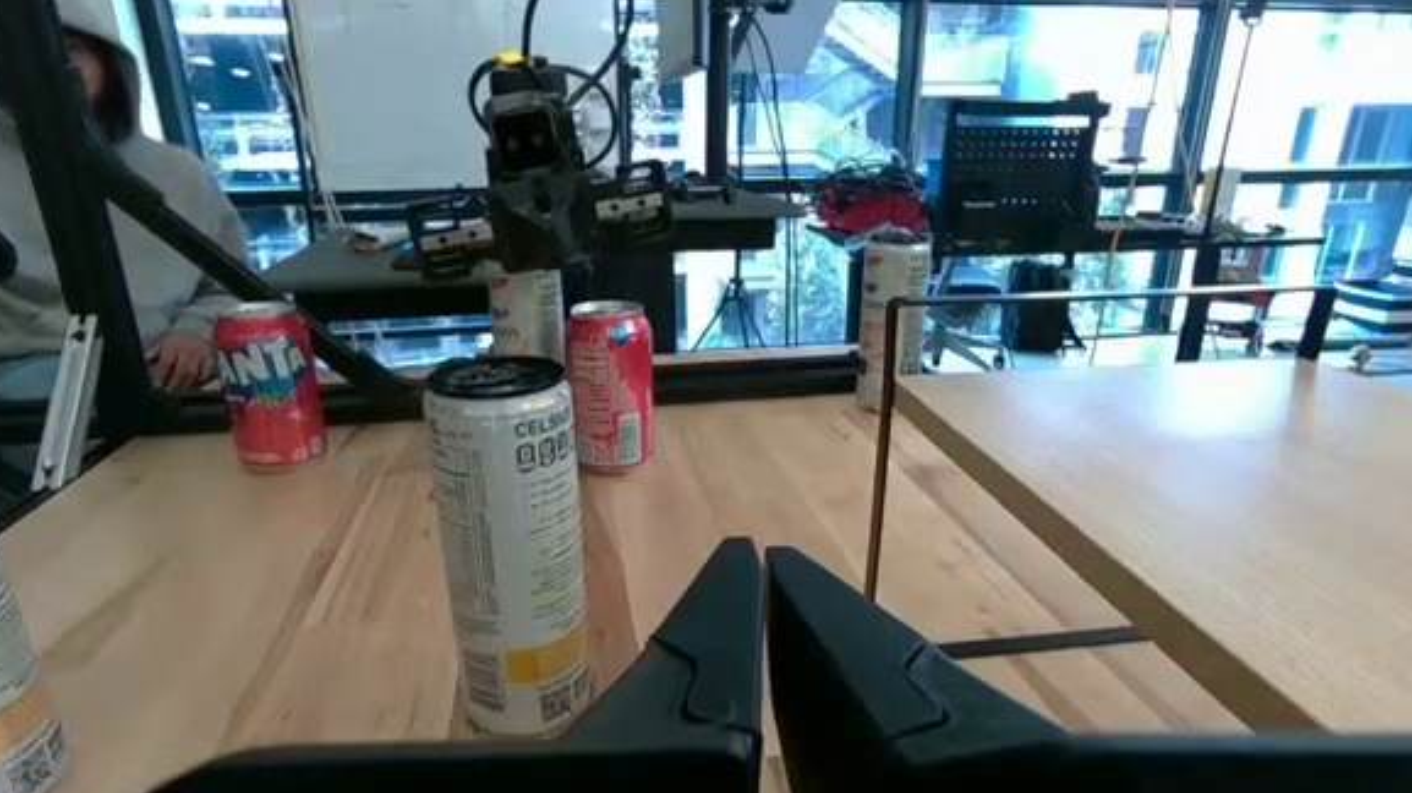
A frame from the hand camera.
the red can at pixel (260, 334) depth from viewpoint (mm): 578
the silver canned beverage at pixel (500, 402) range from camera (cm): 28.6
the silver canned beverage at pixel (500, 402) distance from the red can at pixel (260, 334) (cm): 39.0
